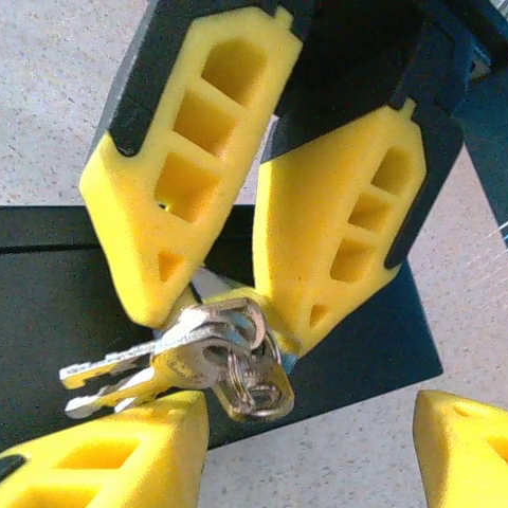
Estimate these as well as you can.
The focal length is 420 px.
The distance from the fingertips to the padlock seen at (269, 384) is 1.9cm.
